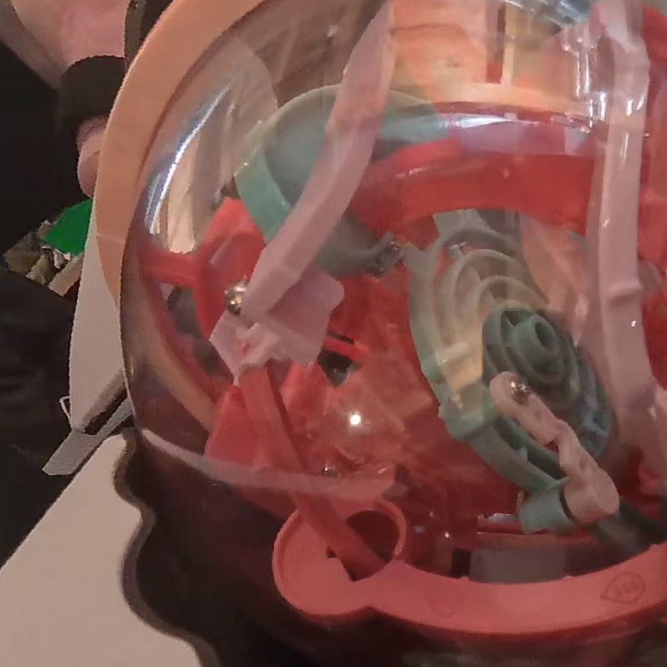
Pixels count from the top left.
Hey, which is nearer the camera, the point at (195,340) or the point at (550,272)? The point at (550,272).
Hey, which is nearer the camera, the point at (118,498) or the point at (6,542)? The point at (118,498).
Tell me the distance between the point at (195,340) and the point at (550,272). About 5.5 cm.
